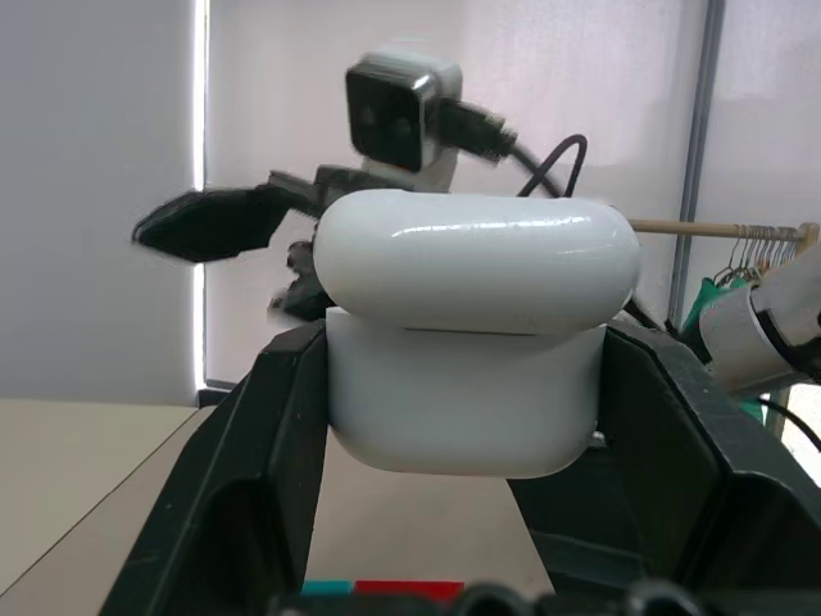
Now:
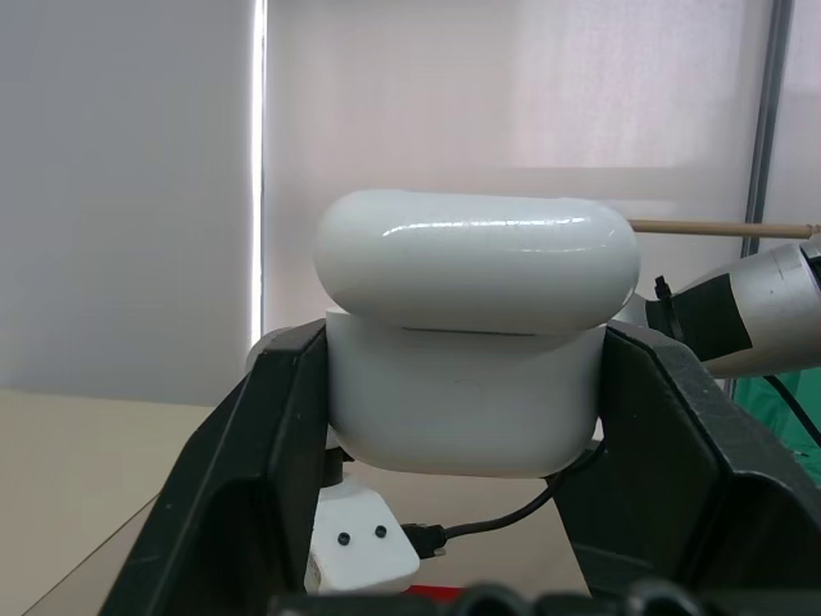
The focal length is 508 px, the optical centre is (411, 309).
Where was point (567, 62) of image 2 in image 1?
[515, 59]
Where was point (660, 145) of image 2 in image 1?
[603, 144]
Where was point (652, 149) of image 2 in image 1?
[595, 148]
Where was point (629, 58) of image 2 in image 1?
[574, 58]
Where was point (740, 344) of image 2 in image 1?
hidden
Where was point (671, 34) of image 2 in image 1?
[614, 36]
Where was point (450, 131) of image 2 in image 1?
hidden
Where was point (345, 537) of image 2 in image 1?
hidden
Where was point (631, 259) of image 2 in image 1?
on the gripper
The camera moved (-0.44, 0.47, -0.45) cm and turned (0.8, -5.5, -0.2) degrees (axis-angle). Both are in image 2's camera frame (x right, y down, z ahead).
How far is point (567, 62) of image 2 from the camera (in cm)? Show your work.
Same point in image 1: (515, 59)
Lens distortion: small
Corrected for the turn = (515, 59) rotated by (-0.8, 5.5, 0.2) degrees = (567, 62)
Shift in x = 567 - 567 = 0 px, too small to triangulate
Depth by eye ≈ 91.6 cm
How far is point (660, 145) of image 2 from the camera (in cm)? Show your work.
Same point in image 1: (603, 144)
Lens distortion: small
Corrected for the turn = (603, 144) rotated by (-0.8, 5.5, 0.2) degrees = (661, 146)
Shift in x = 661 - 660 = 1 px, too small to triangulate
Depth by eye ≈ 92.4 cm
